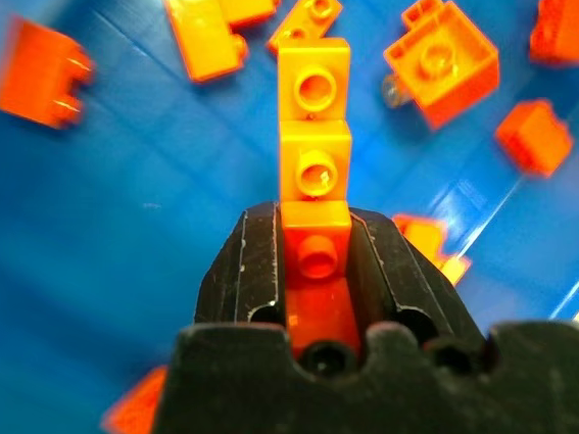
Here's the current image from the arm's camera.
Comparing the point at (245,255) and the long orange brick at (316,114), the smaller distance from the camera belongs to the point at (245,255).
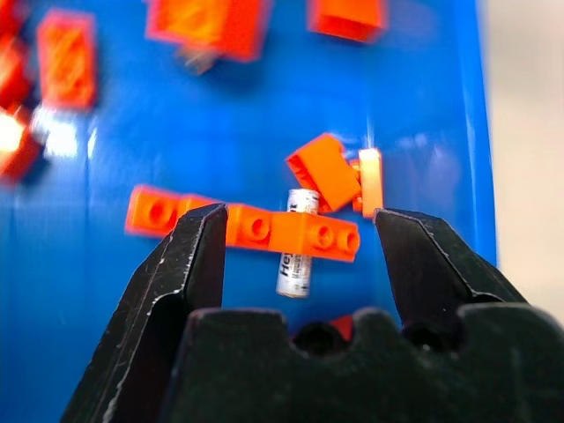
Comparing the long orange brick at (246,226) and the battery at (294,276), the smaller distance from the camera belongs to the long orange brick.
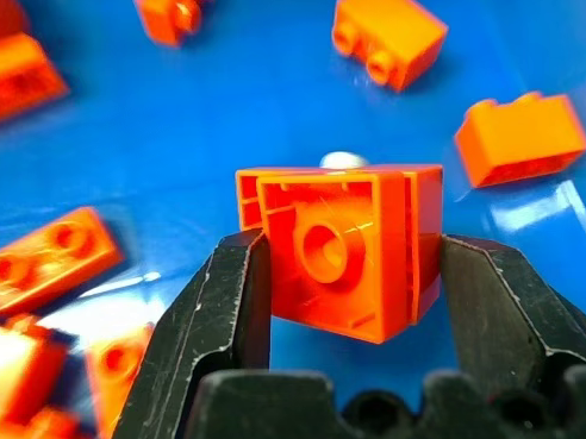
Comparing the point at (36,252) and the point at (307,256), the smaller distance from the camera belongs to the point at (307,256).
